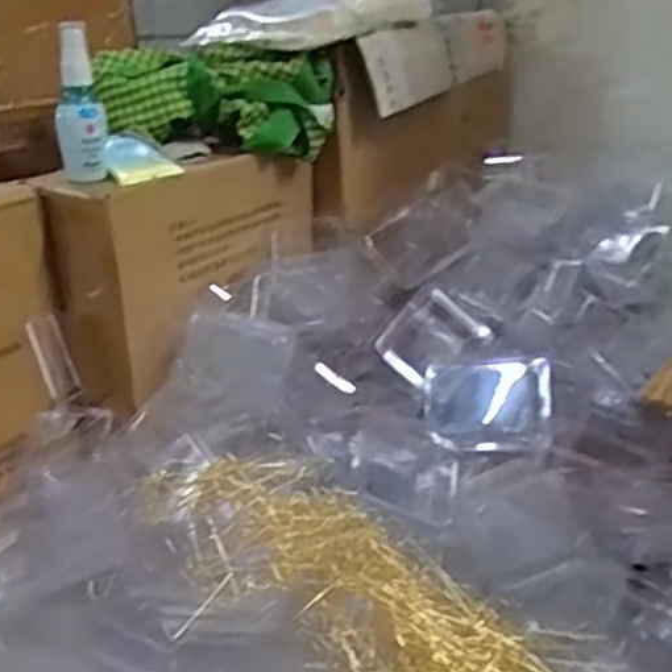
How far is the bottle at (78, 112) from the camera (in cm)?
67.8
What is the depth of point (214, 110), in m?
0.742
